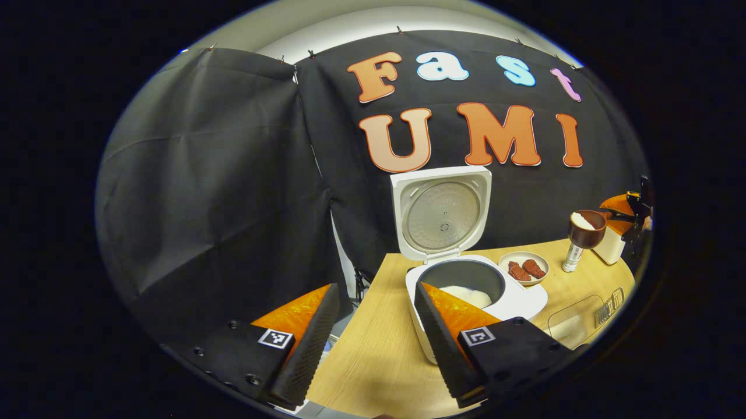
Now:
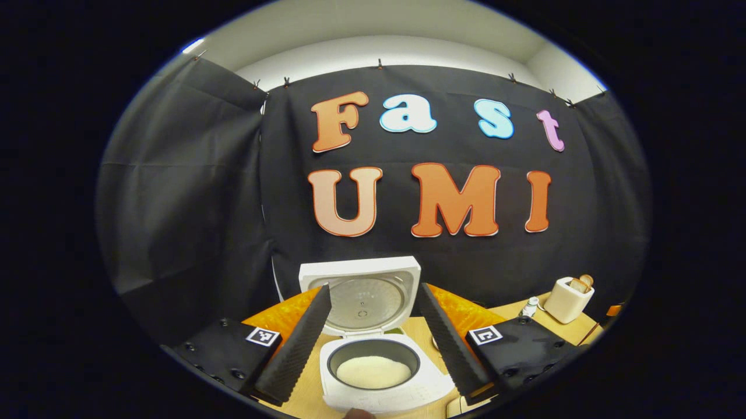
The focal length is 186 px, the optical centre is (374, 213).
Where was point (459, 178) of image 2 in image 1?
[499, 115]
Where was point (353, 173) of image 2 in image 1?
[403, 115]
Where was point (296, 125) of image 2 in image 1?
[336, 85]
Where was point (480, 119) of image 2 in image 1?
[504, 70]
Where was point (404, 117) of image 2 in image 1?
[439, 69]
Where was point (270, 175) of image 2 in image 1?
[319, 131]
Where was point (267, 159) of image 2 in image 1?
[313, 117]
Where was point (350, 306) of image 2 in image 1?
[433, 219]
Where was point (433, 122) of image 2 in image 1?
[465, 72]
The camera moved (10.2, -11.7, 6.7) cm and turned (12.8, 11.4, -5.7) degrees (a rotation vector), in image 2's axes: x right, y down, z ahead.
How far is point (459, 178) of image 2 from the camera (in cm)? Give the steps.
Same point in image 1: (499, 115)
Lens distortion: too large to triangulate
Depth by eye ≈ 63.1 cm
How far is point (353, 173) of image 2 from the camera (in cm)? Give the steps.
Same point in image 1: (403, 115)
Lens distortion: too large to triangulate
Depth by eye ≈ 74.9 cm
